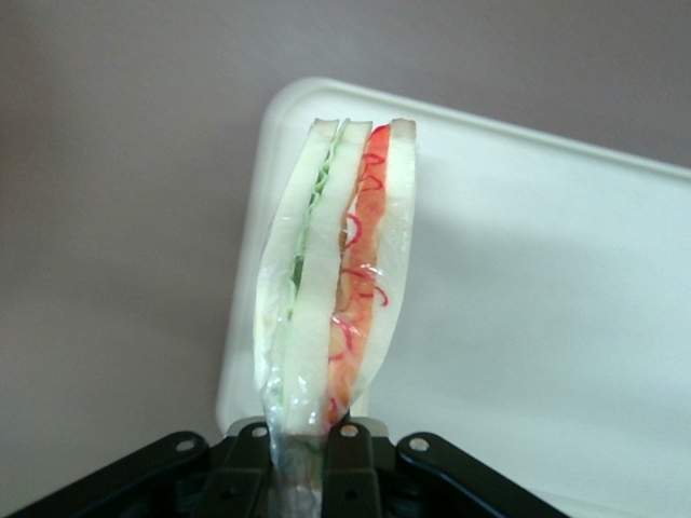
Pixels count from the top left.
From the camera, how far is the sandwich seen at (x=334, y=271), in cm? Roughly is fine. 13 centimeters.
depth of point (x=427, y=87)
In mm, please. 247 millimeters.
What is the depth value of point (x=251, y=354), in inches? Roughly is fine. 12 inches.
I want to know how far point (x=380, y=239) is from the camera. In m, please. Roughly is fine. 0.13 meters.
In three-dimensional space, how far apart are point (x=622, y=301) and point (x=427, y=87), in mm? 189 millimeters.
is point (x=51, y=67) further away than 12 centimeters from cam Yes.
